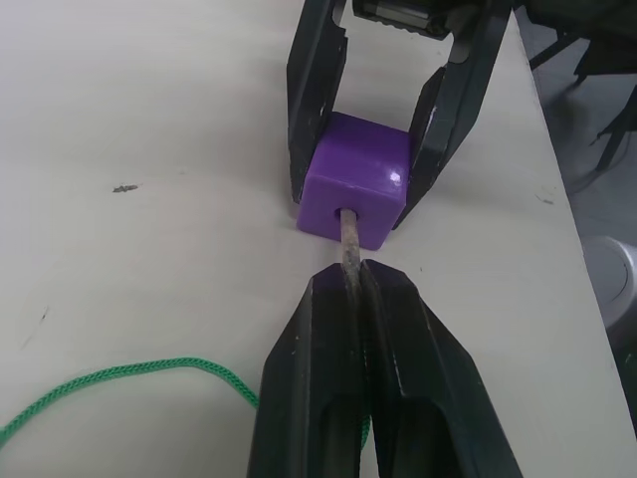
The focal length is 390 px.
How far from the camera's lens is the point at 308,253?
0.439 feet

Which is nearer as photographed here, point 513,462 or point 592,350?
point 513,462

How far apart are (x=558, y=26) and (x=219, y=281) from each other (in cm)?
112.3

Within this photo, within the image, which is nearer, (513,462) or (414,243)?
(513,462)

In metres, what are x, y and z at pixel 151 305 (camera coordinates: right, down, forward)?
(-0.049, 0.020, 0.115)

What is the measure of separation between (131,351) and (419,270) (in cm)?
9.3

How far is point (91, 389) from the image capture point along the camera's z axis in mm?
101

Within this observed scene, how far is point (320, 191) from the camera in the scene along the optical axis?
119mm

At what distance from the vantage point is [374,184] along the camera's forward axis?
0.380 feet

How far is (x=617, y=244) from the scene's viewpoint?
313 millimetres

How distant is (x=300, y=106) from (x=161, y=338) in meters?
0.078

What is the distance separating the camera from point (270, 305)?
12.1cm

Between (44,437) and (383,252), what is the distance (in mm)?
109

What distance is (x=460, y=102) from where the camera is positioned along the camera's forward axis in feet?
0.374

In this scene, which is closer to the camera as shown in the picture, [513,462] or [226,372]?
[513,462]

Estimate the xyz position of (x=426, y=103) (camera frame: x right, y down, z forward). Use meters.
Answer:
(0.034, -0.043, 0.125)

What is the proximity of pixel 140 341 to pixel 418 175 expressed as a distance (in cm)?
9.4

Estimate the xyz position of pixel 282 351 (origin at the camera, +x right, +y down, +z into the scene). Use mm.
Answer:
(-6, 20, 68)

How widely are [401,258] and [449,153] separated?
4.1cm

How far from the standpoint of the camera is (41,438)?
0.310ft

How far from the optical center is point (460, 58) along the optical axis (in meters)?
0.116
